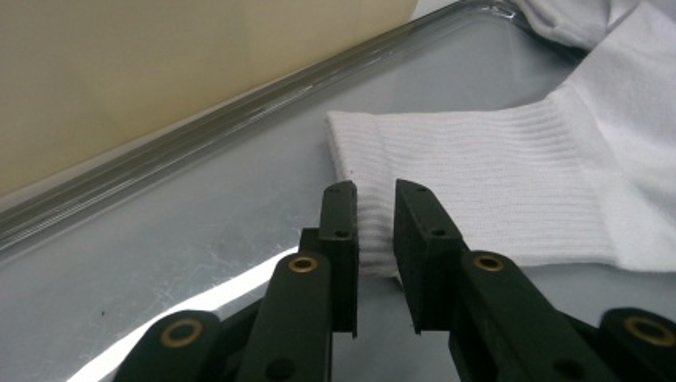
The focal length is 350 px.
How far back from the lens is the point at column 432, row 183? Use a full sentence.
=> The estimated depth of the point at column 432, row 183 from the camera is 12.5 centimetres.
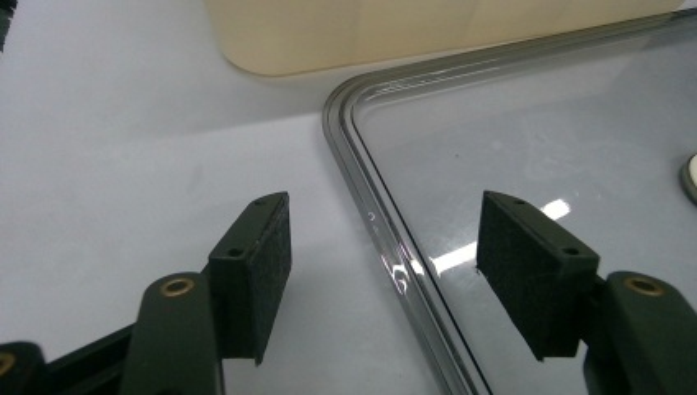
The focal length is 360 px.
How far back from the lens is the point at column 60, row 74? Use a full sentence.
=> The estimated depth of the point at column 60, row 74 from the camera is 15.2 centimetres.
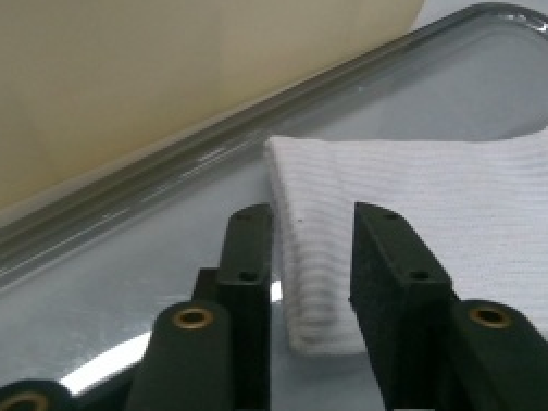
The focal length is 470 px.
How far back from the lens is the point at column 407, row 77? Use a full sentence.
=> The estimated depth of the point at column 407, row 77 from the camera is 19.3 centimetres.
